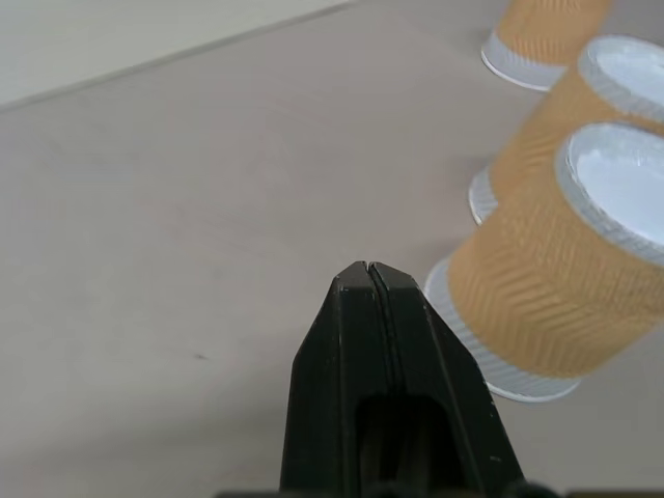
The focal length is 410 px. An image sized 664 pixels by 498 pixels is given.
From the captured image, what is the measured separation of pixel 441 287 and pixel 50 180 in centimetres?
17.7

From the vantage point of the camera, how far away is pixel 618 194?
4.37 inches

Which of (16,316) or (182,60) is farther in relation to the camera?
(182,60)

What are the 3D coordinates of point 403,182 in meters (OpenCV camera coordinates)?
(0.037, -0.035, 0.214)

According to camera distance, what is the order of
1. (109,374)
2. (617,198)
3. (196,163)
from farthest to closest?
1. (196,163)
2. (109,374)
3. (617,198)

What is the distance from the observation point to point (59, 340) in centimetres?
14.2

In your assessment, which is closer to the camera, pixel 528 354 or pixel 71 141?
pixel 528 354

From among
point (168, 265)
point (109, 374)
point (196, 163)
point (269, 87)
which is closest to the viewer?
point (109, 374)

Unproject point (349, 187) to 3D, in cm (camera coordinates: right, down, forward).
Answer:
(0.8, -3.1, 20.5)

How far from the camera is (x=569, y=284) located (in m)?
0.12

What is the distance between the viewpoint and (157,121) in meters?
0.21

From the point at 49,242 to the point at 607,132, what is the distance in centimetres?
20.4

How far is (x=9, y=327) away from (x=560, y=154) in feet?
0.62

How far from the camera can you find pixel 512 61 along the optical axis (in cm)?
28.8

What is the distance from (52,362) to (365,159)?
0.16 m

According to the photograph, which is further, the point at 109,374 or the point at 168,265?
the point at 168,265

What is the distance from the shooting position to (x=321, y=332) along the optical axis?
7.1 centimetres

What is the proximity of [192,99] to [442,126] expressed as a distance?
0.481ft

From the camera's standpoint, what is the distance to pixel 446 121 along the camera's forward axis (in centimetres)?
25.1

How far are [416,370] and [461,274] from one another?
0.334 feet

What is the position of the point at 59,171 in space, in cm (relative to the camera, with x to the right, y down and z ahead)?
(-12.4, -3.6, 18.4)

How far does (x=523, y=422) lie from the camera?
14.8 centimetres

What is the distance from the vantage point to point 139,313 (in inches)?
5.96
